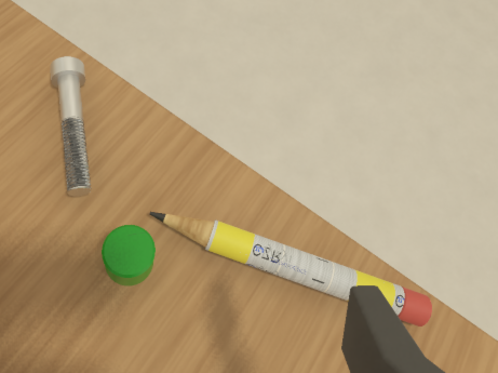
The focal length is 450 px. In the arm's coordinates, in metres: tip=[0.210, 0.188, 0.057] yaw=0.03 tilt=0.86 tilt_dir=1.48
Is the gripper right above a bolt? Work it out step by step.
Bolt: at (72, 122)
Going straight down, the gripper lands at: (151, 340)
Gap right in the picture ≈ -0.044 m
Gap up in the picture ≈ 0.102 m
Picture right, in the arm's axes = (cos(yaw), sin(yaw)) = (cos(0.03), sin(0.03)) = (1.000, 0.030)
Picture up, in the arm's axes = (-sin(yaw), cos(yaw)) = (-0.030, 1.000)
Move = gap right × picture right + gap up × picture up = -0.044 × (1.000, 0.030) + 0.102 × (-0.030, 1.000) = (-0.047, 0.101) m
New position = tip + move = (0.210, 0.188) + (-0.047, 0.101) = (0.163, 0.289) m
Distance to move = √((-0.047)² + 0.101²) = 0.111 m
Lined up (within 0.02 m)? 0.111 ≥ 0.02, so no
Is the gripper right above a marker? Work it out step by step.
Marker: at (296, 265)
Going straight down, the gripper lands at: (151, 340)
Gap right in the picture ≈ 0.067 m
Gap up in the picture ≈ 0.032 m
Picture right, in the arm's axes = (cos(yaw), sin(yaw)) = (cos(0.03), sin(0.03)) = (1.000, 0.030)
Picture up, in the arm's axes = (-sin(yaw), cos(yaw)) = (-0.030, 1.000)
Move = gap right × picture right + gap up × picture up = 0.067 × (1.000, 0.030) + 0.032 × (-0.030, 1.000) = (0.066, 0.034) m
New position = tip + move = (0.210, 0.188) + (0.066, 0.034) = (0.276, 0.222) m
Distance to move = √(0.066² + 0.034²) = 0.074 m
Lined up (within 0.02 m)? 0.074 ≥ 0.02, so no
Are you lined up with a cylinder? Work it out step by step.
Cylinder: at (129, 254)
Going straight down, the gripper lands at: (151, 340)
Gap right in the picture ≈ -0.011 m
Gap up in the picture ≈ 0.033 m
Picture right, in the arm's axes = (cos(yaw), sin(yaw)) = (cos(0.03), sin(0.03)) = (1.000, 0.030)
Picture up, in the arm's axes = (-sin(yaw), cos(yaw)) = (-0.030, 1.000)
Move = gap right × picture right + gap up × picture up = -0.011 × (1.000, 0.030) + 0.033 × (-0.030, 1.000) = (-0.012, 0.033) m
New position = tip + move = (0.210, 0.188) + (-0.012, 0.033) = (0.198, 0.221) m
Distance to move = √((-0.012)² + 0.033²) = 0.035 m
Lined up (within 0.02 m)? 0.035 ≥ 0.02, so no
